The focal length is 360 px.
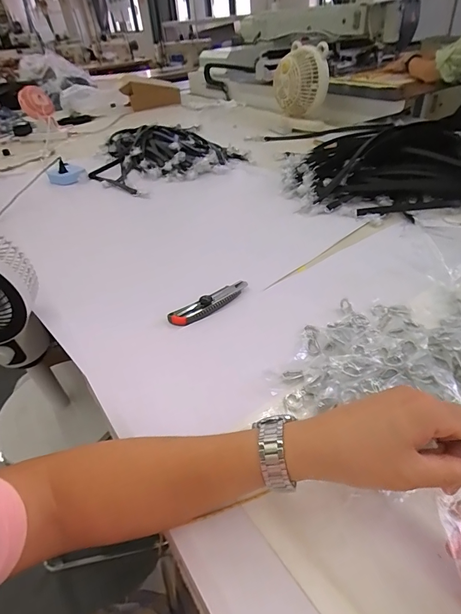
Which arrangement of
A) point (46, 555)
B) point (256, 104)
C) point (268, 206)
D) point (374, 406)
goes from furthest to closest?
point (256, 104), point (268, 206), point (46, 555), point (374, 406)

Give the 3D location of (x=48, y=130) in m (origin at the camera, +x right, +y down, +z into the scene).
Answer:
(-0.851, -0.826, 1.683)

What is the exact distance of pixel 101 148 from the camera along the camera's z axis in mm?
1395

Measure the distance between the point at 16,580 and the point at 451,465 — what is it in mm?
1165

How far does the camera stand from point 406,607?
279 mm

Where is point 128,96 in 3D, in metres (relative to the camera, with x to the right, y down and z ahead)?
(-0.585, -1.206, 2.058)

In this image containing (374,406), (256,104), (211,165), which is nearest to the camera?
(374,406)

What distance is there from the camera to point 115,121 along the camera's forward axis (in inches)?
74.02

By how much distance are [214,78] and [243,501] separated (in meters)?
2.120

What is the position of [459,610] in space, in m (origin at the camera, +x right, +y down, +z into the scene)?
(0.177, 0.235, 0.278)

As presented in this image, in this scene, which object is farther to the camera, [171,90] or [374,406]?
[171,90]

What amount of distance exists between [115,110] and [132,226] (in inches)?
54.47

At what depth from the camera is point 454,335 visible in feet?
1.511

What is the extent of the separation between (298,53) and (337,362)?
1217 mm

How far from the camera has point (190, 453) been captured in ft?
1.068

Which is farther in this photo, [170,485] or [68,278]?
[68,278]

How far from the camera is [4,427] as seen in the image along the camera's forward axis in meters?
0.828

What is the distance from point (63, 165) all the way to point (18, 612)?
1299 millimetres

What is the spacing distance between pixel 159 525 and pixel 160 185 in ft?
3.306

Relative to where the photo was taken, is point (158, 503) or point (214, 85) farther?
point (214, 85)

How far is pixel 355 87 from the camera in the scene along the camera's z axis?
57.01 inches

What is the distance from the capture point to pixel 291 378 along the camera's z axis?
18.38 inches

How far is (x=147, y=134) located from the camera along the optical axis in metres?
1.317
